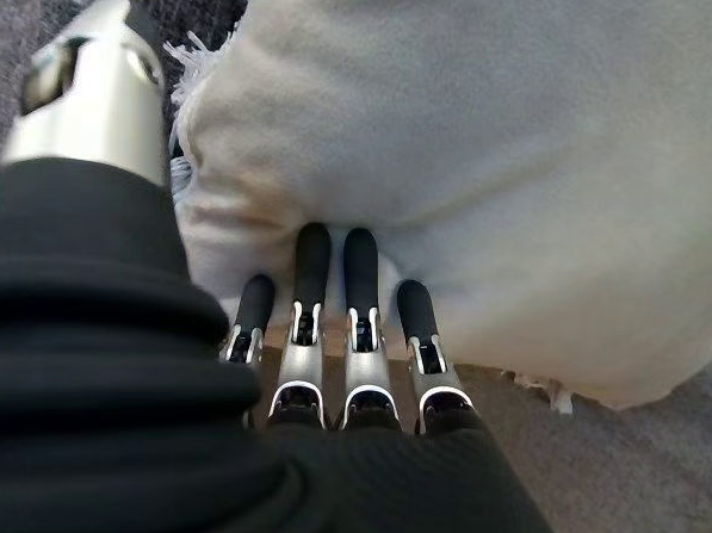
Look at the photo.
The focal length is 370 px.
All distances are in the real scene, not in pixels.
how far between the spot at pixel (x=517, y=392) and the spot at pixel (x=574, y=409) 40 mm
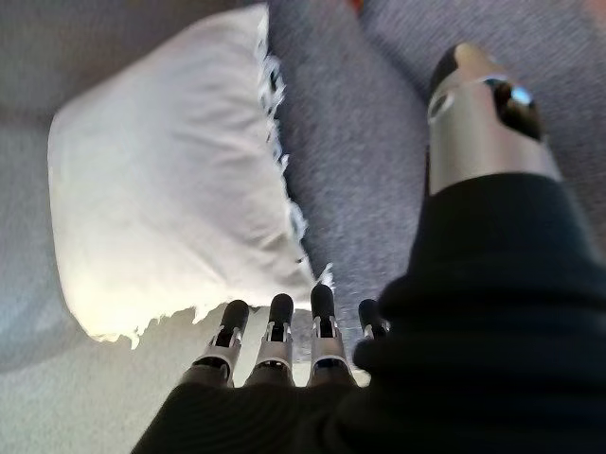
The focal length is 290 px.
how far between the spot at pixel (x=557, y=62) and the spot at pixel (x=306, y=64) 594 mm
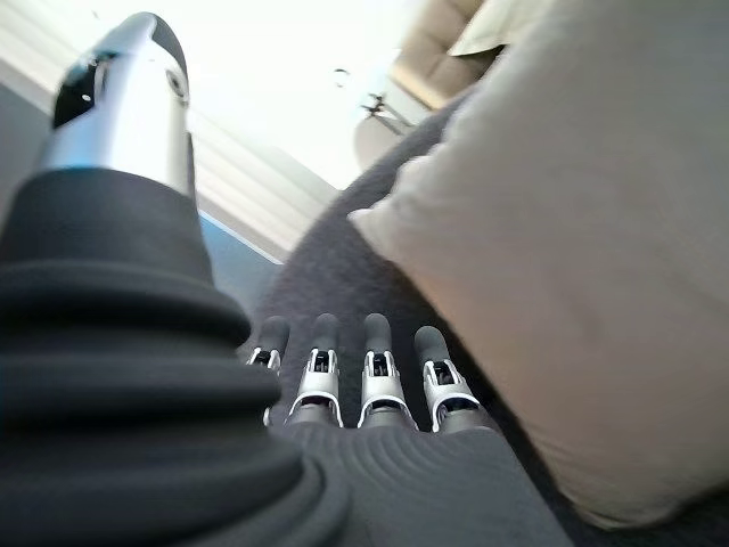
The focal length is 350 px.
how far between the spot at pixel (x=416, y=271) and the spot at pixel (x=607, y=203) 146 mm
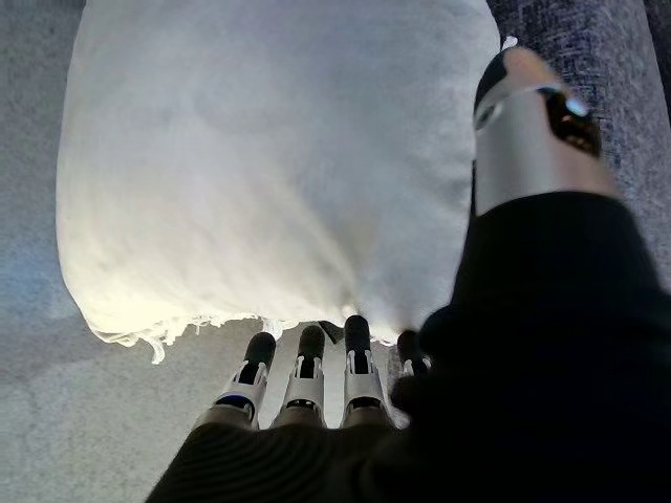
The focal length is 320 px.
how far between the spot at pixel (x=228, y=329) and the spot at pixel (x=141, y=343) 80 mm
